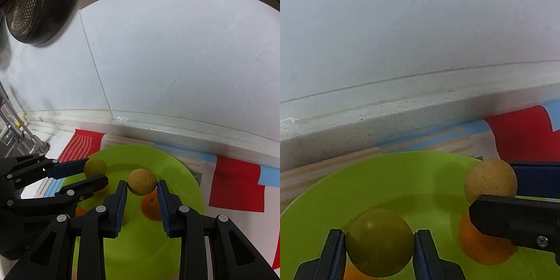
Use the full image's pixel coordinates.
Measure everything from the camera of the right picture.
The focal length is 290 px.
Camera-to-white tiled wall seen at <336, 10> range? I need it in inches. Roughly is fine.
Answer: 6 in.
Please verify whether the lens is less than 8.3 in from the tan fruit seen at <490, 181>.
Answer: Yes.
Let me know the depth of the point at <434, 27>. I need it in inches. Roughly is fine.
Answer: 7 in.
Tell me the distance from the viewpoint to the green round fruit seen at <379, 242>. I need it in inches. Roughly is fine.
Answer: 4 in.
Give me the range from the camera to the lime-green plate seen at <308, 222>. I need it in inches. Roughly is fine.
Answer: 6 in.
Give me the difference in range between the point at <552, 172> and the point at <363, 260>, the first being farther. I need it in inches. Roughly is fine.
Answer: 1 in.
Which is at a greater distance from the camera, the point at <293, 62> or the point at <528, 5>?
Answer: The point at <528, 5>.
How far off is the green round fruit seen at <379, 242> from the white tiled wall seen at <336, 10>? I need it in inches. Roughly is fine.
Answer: 5 in.
